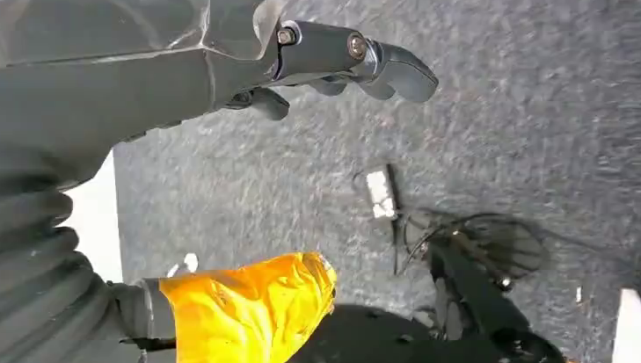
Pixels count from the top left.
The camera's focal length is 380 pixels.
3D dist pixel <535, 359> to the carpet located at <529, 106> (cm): 42.9
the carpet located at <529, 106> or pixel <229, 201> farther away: pixel <229, 201>
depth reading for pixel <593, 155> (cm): 54.2
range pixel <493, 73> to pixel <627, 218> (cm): 29.5
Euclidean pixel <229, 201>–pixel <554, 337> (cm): 73.7
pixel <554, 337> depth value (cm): 60.0
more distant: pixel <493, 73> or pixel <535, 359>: pixel <493, 73>
